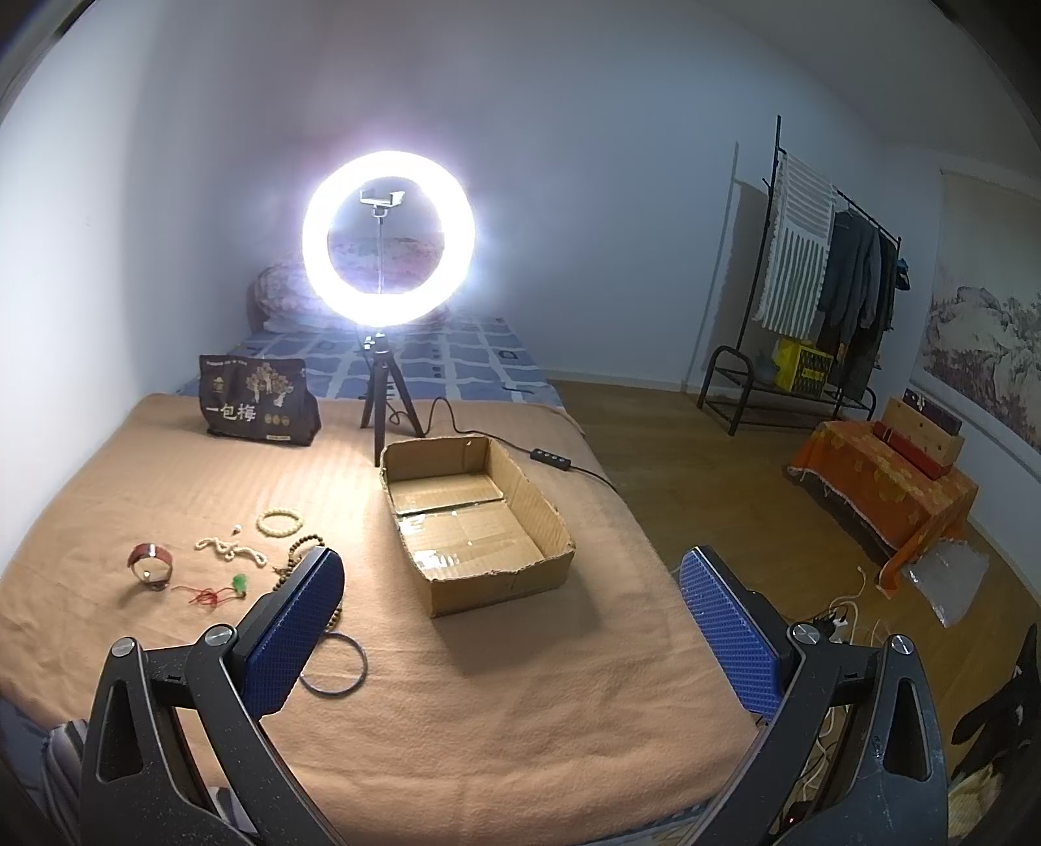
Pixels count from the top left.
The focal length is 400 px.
Q: need width of the shallow cardboard box at 482,535
Roughly is fine.
A: 0.18 meters
Q: Which of the black snack bag at 247,397 and the shallow cardboard box at 482,535 is at the greater distance from the camera?
A: the black snack bag
